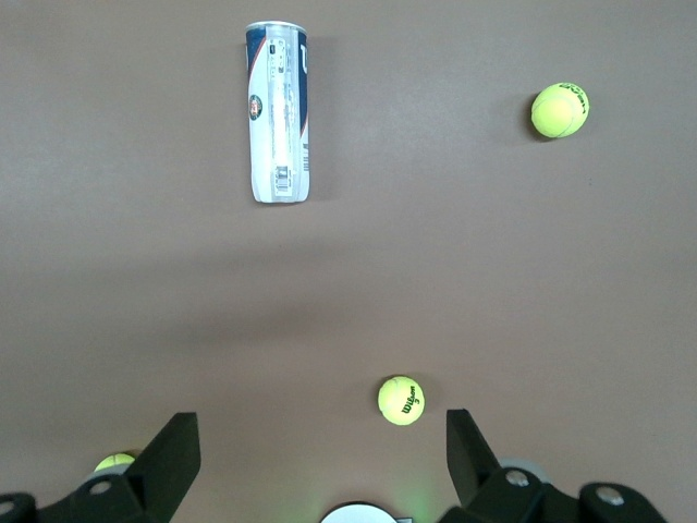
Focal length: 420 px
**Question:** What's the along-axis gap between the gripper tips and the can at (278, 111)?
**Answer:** About 37 cm.

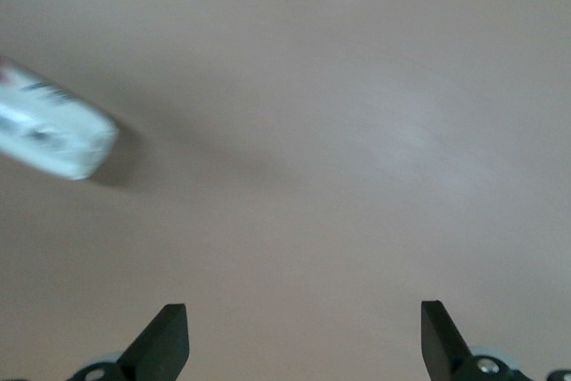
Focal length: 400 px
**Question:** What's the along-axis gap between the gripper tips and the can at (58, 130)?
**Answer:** About 21 cm.

